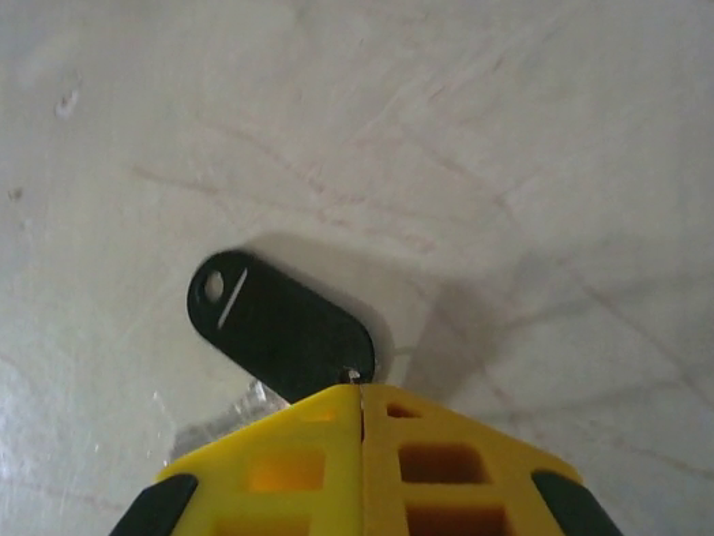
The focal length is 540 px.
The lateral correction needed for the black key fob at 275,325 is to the left.
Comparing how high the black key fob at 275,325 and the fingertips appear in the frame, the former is higher.
